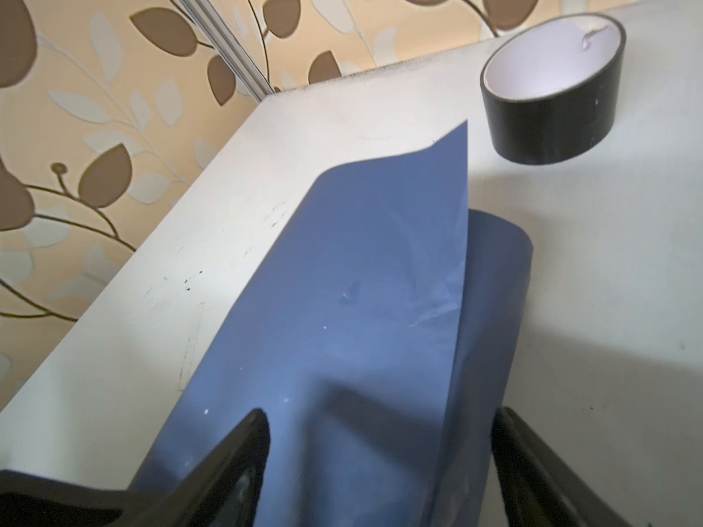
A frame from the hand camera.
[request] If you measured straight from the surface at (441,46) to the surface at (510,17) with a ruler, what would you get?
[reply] About 9.1 centimeters apart.
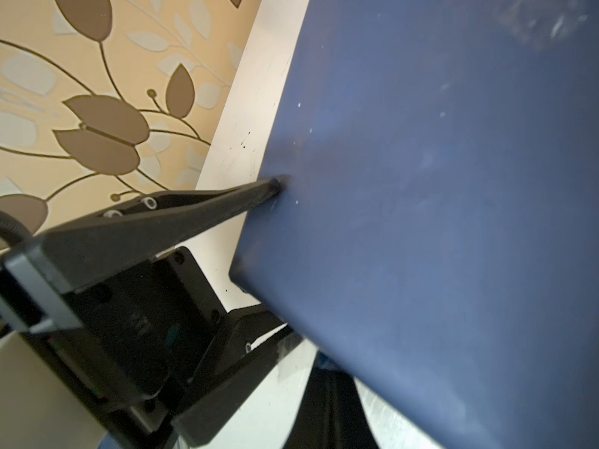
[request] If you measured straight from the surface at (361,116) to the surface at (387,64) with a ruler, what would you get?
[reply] About 1.7 centimeters apart.
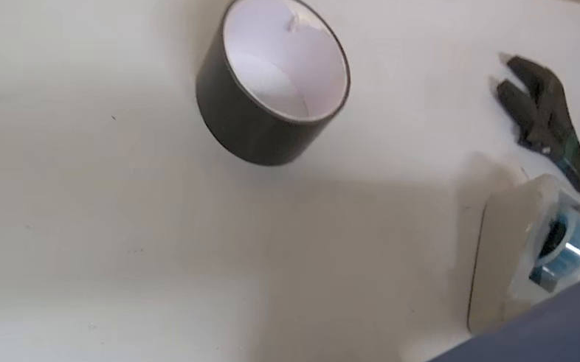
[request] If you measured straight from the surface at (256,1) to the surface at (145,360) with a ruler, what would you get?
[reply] About 20.7 centimeters apart.
